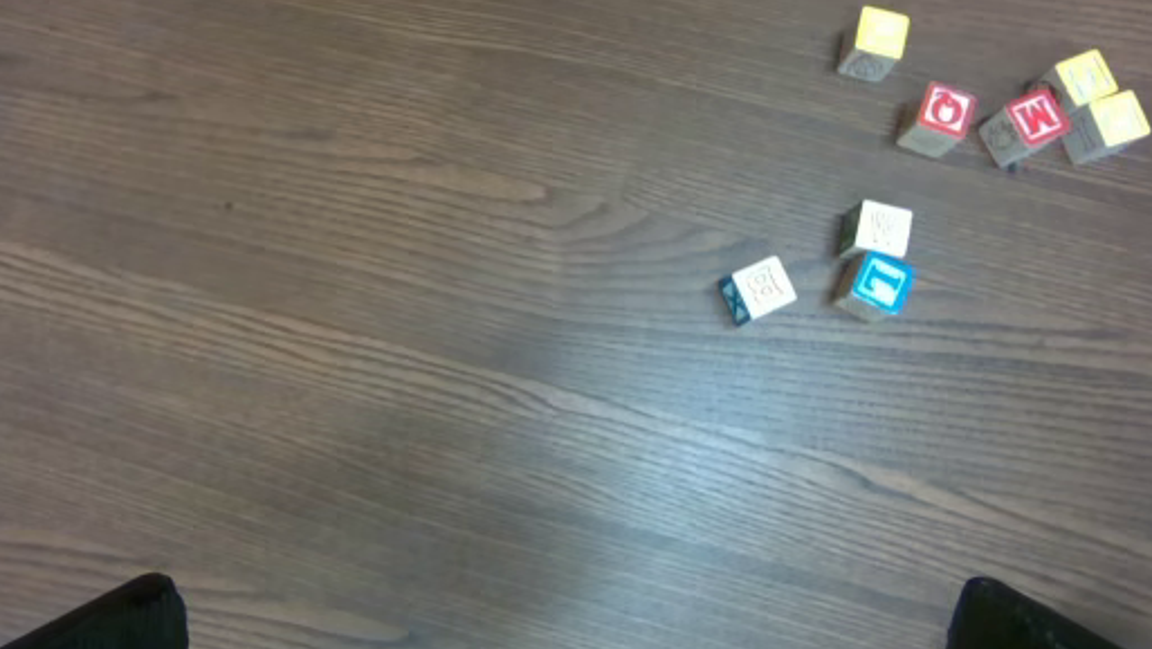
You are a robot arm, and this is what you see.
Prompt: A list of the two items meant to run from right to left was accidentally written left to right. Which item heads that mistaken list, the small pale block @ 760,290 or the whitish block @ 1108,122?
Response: the small pale block

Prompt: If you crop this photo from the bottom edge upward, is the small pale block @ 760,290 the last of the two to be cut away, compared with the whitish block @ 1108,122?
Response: no

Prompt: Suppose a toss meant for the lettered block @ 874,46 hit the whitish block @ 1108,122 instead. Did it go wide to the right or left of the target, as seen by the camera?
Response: right

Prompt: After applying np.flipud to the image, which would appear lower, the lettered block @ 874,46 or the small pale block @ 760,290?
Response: the lettered block

